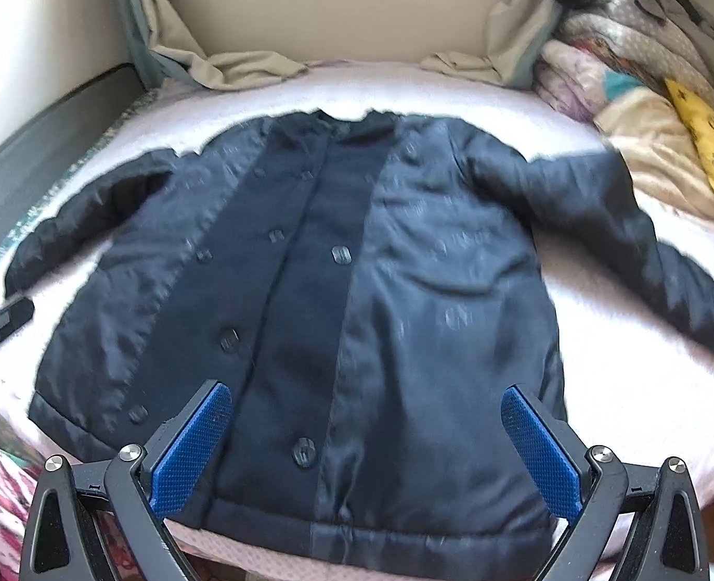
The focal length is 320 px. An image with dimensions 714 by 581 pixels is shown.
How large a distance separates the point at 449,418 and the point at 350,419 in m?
0.058

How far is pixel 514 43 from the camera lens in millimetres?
615

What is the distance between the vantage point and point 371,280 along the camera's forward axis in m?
0.244

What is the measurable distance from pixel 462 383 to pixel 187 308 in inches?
8.84

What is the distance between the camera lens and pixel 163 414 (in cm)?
19.0

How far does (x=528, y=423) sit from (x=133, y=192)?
1.613 ft

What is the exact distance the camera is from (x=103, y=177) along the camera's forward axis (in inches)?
13.87

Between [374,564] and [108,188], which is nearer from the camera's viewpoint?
[374,564]

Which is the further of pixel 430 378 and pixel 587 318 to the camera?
pixel 587 318

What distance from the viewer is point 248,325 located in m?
0.236

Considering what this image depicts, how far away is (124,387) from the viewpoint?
7.83 inches

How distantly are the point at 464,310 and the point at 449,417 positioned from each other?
0.258ft

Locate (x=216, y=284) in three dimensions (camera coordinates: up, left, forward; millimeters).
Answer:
(5, 125, 267)

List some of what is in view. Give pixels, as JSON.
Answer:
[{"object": "yellow cushion", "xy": [711, 156]}]

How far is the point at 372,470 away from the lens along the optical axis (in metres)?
0.159

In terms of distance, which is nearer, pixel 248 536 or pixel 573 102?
pixel 248 536

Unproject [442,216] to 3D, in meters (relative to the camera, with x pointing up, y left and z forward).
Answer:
(0.070, -0.081, 0.291)

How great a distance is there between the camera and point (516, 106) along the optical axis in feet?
1.857
